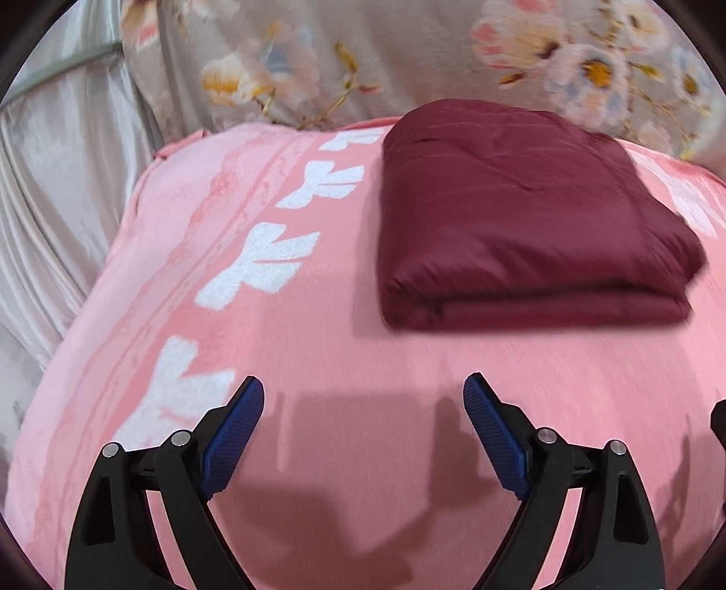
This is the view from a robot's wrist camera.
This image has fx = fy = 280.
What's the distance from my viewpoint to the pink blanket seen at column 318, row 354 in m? 0.154
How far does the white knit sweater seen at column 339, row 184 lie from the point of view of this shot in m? not in frame
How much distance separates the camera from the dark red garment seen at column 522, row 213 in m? 0.115
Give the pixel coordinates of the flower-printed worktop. not found
